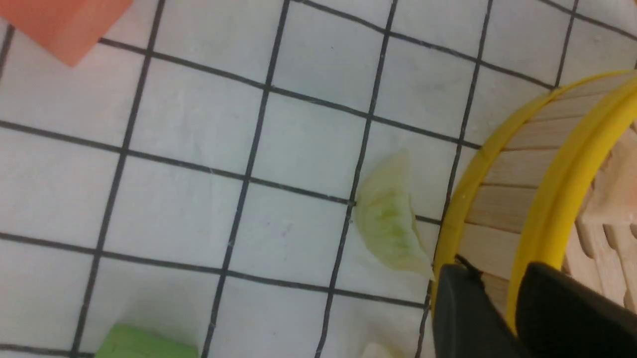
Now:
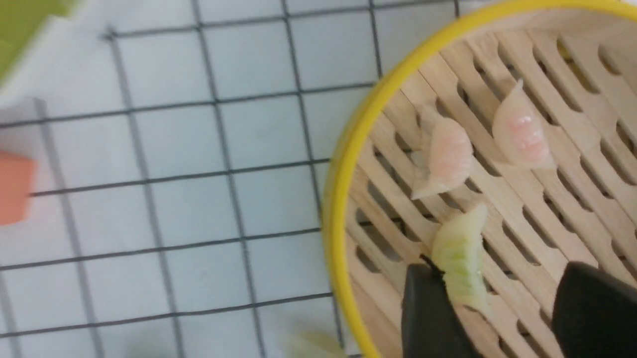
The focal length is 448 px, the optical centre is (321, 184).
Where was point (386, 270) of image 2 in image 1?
hidden
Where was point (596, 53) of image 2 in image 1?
out of view
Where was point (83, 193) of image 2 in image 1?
[172, 65]
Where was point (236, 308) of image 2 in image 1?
[309, 287]
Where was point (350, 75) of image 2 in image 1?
[534, 61]
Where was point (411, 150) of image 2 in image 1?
hidden
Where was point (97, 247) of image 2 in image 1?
[159, 144]
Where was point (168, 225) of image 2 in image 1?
[268, 152]
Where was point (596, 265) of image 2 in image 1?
out of view
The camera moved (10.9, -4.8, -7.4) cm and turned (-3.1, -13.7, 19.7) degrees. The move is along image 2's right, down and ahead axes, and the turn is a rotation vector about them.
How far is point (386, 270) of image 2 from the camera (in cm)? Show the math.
In image 1: hidden, so can't triangulate
Estimated depth ≈ 25.3 cm
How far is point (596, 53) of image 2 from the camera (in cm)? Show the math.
In image 1: out of view, so can't triangulate
Estimated depth ≈ 24.4 cm
